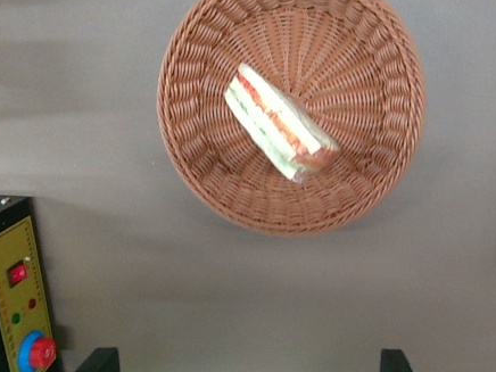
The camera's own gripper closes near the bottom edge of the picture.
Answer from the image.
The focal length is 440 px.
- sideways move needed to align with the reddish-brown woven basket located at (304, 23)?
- right 3.4 cm
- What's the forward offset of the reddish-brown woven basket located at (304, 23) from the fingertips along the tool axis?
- approximately 37.0 cm
